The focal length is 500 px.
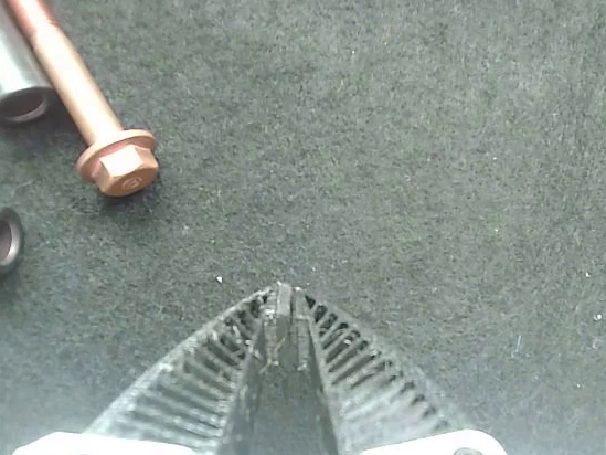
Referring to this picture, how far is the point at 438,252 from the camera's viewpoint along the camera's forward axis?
0.146 meters

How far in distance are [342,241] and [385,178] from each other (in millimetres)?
23

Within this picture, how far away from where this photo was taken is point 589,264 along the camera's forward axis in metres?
0.148

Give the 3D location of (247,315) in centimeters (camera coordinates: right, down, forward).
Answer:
(-1.3, 2.1, 11.9)

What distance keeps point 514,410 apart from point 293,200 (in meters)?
0.087

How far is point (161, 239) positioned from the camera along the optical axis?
142mm

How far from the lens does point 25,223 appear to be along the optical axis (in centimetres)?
14.1

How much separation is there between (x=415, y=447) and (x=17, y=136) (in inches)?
5.21

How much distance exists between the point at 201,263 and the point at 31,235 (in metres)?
0.047

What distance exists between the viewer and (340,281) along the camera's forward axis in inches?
5.65

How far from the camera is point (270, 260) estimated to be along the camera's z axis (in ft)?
0.470

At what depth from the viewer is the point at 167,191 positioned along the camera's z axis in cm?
14.4

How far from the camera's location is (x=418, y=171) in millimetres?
149

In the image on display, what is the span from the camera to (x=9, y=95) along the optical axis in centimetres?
12.8

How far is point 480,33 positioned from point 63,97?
0.123 m

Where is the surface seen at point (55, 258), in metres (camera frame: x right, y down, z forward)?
(-0.068, 0.009, 0.140)

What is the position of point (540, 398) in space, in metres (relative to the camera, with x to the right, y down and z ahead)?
(0.067, 0.048, 0.143)
